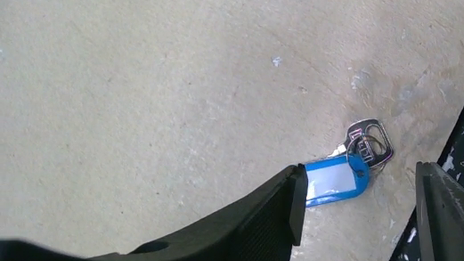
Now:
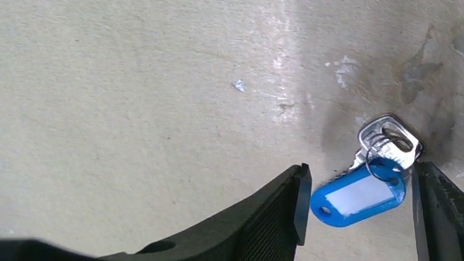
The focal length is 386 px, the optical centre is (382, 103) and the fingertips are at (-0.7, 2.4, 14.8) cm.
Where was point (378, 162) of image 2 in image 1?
[355, 154]
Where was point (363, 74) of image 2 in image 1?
[371, 84]
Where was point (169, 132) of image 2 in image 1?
[193, 78]
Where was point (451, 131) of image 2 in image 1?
[416, 148]
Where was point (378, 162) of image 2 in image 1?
[356, 155]
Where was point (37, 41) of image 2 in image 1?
out of view
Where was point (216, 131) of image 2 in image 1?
[235, 90]
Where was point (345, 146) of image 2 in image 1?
[333, 136]
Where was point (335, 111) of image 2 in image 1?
[338, 105]
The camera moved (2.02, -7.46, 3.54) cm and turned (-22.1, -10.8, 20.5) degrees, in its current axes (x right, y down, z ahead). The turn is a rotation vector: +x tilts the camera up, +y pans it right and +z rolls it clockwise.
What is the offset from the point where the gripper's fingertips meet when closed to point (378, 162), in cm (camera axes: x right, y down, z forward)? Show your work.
Match in image 1: (355, 154)
Lens distortion: small
Corrected for the turn = (355, 154) rotated by (22.1, 10.8, -20.5) degrees = (420, -2)
Parallax in y = -2 − 162 = -164 px
Pixels from centre = -2 − 103 = -105 px
Depth = (focal length × move down − pixels from centre × move ahead) / parallax = (386 × (-7.46) − (-105) × 3.54) / (-164) = (-2879.56 − (-371.7)) / (-164) = -2507.86 / (-164) = 15.3 cm
Right of the camera = (x − centre x) × depth / focal length = (378 − 382) × 15.3 / 386 = -0.2 cm
Down from the camera = (y − centre y) × depth / focal length = (162 − 103) × 15.3 / 386 = 2.3 cm
From the fingertips = (right, down, depth) − fingertips = (-0.2, 2.3, 15.3) − (-0.7, 2.4, 14.8) = (0.5, -0.1, 0.5) cm
Is that point where the fingertips would close? yes
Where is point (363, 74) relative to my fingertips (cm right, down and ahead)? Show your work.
Match in image 1: (371, 84)
Lens distortion: small
Corrected for the turn = (371, 84) rotated by (22.1, 10.8, -20.5) degrees = (411, -82)
Parallax in y = -82 − 74 = -156 px
Pixels from centre = -82 − 103 = -185 px
Depth = (focal length × move down − pixels from centre × move ahead) / parallax = (386 × (-7.46) − (-185) × 3.54) / (-156) = (-2879.56 − (-654.9)) / (-156) = -2224.66 / (-156) = 14.3 cm
Right of the camera = (x − centre x) × depth / focal length = (363 − 382) × 14.3 / 386 = -0.7 cm
Down from the camera = (y − centre y) × depth / focal length = (74 − 103) × 14.3 / 386 = -1.1 cm
From the fingertips = (right, down, depth) − fingertips = (-0.7, -1.1, 14.3) − (-0.7, 2.4, 14.8) = (0.0, -3.5, -0.5) cm
Is that point where the fingertips would close? no
